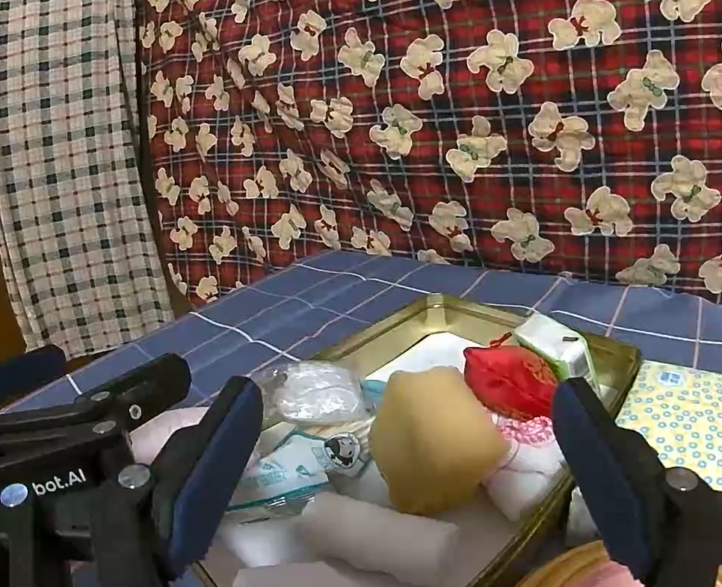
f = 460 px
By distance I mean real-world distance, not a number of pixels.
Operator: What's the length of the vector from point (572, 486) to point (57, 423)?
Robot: 21.6 cm.
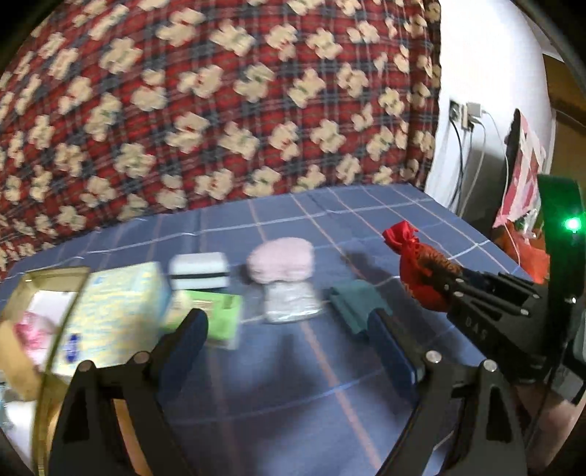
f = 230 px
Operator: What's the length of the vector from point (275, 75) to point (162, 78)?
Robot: 20.1 cm.
